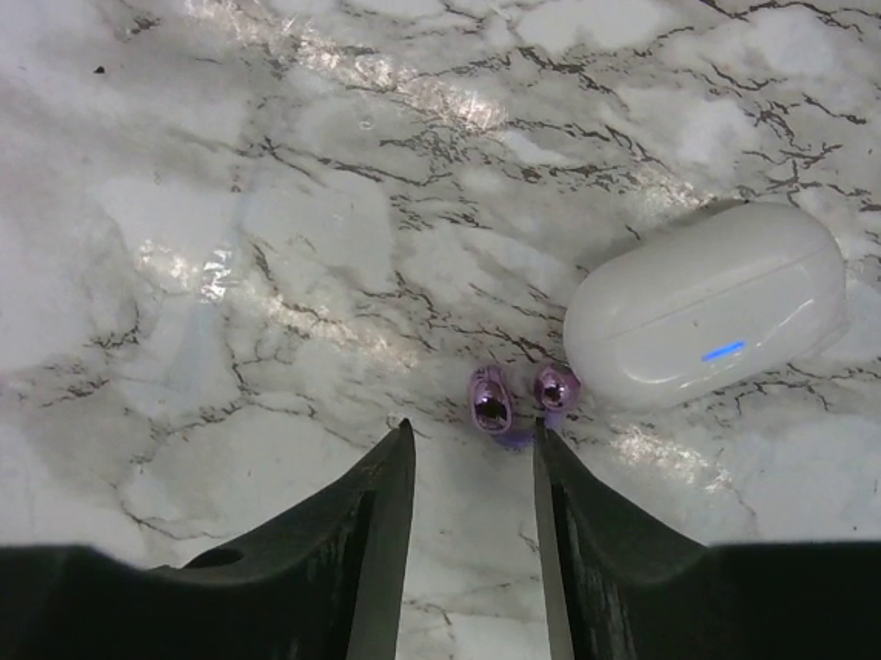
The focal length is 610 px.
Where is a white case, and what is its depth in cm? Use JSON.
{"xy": [709, 323], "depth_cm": 13.7}
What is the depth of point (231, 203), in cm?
16.1
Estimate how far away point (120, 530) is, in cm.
19.2
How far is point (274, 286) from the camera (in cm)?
16.7
